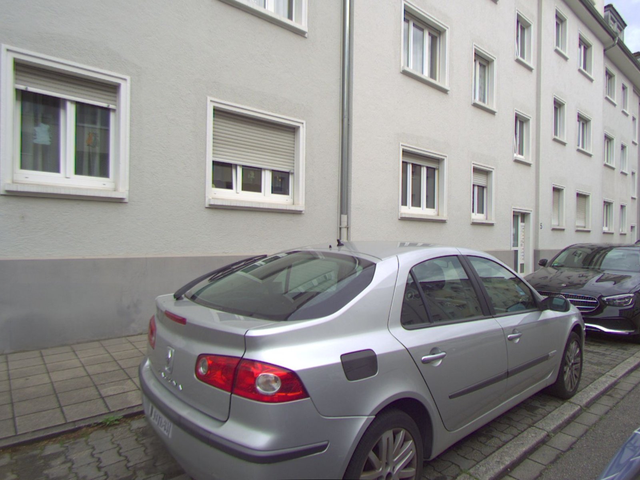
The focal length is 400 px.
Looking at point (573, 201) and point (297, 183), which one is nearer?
point (297, 183)

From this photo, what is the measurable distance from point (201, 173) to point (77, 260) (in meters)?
1.99

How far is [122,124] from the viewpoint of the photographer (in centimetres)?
529

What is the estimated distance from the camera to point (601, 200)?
17.3 m

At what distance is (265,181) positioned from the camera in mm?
6923

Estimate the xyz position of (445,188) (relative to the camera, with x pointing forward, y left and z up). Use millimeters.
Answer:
(9706, -3094, 1222)

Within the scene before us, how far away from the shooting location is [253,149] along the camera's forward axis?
668 cm

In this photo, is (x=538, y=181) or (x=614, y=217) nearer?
(x=538, y=181)

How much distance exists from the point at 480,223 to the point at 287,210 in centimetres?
622

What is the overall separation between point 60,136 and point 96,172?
57 cm

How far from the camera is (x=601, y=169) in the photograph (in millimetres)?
17223

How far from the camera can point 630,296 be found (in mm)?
5671

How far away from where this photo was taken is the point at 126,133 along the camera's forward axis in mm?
5295

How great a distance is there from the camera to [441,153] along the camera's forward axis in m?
9.57

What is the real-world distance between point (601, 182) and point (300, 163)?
16405mm

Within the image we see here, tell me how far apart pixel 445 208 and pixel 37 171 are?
810cm

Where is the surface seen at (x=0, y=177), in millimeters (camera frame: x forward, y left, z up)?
(4507, 3573, 680)

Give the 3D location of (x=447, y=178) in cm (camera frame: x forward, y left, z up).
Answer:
(969, -315, 146)

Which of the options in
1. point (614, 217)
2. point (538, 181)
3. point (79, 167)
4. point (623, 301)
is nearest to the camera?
point (79, 167)

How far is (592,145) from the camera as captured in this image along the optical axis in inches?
651

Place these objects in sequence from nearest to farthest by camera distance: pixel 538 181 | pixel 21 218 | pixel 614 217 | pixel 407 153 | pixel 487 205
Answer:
pixel 21 218 < pixel 407 153 < pixel 487 205 < pixel 538 181 < pixel 614 217

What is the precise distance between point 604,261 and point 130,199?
8.83m

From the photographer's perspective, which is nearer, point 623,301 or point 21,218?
point 21,218
